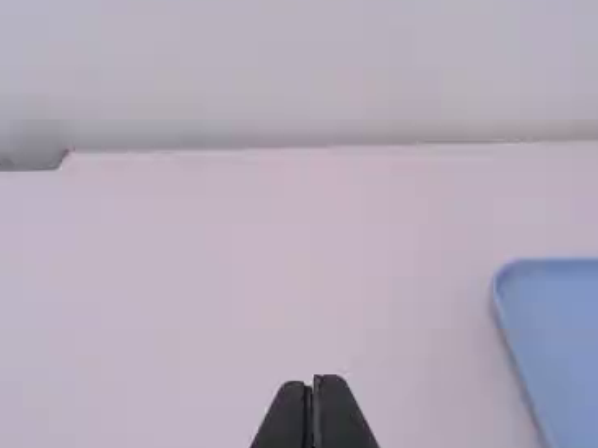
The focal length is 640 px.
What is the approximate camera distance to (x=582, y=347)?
1.194ft

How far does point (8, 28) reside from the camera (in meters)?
0.54

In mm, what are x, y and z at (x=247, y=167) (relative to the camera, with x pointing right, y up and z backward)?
(-43, 48, -542)

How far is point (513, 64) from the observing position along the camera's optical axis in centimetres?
55.9

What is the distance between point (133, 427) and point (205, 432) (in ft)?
0.12

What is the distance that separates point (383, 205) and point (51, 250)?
242 mm

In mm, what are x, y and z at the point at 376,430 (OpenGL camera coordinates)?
(39, -103, -326)

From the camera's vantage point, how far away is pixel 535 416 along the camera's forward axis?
32.9 cm

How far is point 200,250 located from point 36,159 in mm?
208

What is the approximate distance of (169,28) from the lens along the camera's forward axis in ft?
1.78

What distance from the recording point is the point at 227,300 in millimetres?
408

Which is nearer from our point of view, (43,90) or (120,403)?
(120,403)

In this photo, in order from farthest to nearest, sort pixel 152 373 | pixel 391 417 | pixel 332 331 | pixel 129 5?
1. pixel 129 5
2. pixel 332 331
3. pixel 152 373
4. pixel 391 417

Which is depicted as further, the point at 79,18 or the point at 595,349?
the point at 79,18

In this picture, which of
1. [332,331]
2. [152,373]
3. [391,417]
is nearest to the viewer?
[391,417]

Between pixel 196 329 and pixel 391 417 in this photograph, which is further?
pixel 196 329

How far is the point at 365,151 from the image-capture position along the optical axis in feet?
1.84

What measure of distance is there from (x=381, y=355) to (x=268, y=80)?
0.29 metres

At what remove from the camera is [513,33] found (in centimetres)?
54.2

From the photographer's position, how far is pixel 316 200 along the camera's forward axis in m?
0.50

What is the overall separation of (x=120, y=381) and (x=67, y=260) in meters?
0.12

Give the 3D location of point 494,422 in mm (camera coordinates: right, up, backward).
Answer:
(99, -100, -330)

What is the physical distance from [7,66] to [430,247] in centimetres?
39.9
